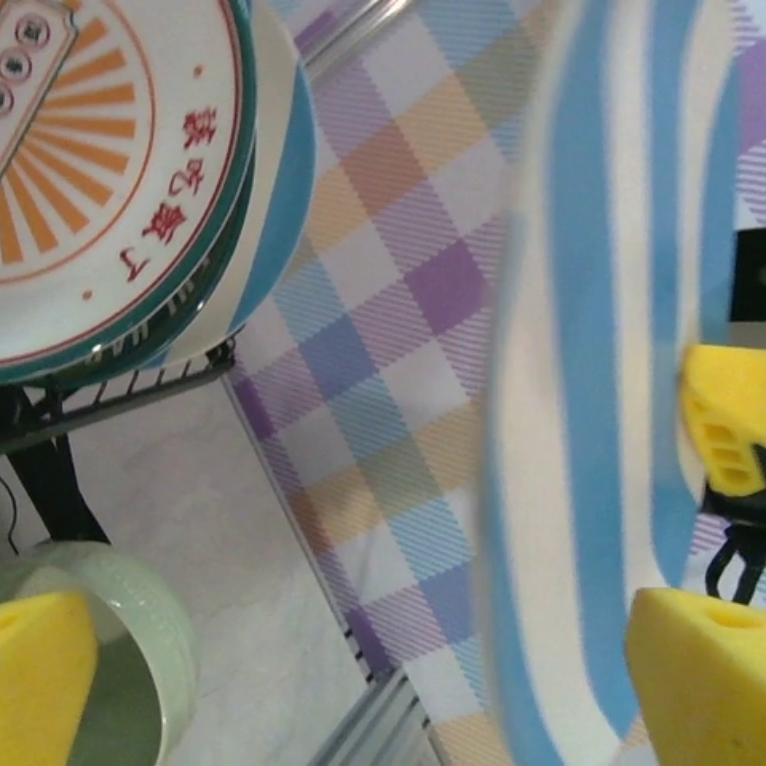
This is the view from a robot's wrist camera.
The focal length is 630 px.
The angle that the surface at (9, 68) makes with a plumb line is 26°.
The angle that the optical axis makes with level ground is 21°.
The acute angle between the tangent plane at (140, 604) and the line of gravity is 77°.
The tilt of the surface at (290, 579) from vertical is 90°.
